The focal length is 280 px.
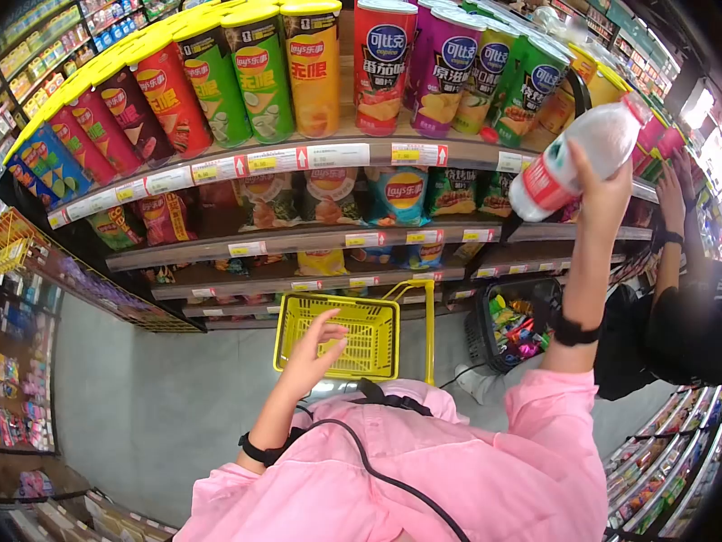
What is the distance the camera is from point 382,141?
1.391 ft

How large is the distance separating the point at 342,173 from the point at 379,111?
0.207 m

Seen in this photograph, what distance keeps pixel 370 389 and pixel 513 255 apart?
736 millimetres

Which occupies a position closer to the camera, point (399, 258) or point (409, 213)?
point (409, 213)

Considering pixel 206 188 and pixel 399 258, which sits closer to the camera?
pixel 206 188

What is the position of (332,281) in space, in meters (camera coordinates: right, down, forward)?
(-0.092, 0.036, 0.904)

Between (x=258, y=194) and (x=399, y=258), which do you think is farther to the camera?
(x=399, y=258)

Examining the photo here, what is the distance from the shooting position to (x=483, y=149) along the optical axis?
0.564m

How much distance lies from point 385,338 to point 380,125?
81.5cm

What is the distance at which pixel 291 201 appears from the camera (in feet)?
1.925

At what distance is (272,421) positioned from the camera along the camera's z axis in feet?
1.078

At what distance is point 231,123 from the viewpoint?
1.152ft

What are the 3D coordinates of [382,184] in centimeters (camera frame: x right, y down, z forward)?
(4.4, -17.4, 53.9)

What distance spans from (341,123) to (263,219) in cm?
28.2

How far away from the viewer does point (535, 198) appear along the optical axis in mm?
276

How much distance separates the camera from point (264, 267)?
0.867 meters

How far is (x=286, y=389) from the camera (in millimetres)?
341

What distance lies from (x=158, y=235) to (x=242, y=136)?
0.396 metres

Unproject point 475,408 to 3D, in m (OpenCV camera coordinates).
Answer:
(0.568, 0.661, 1.153)

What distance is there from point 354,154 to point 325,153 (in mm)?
44

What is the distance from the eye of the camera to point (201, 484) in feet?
0.869
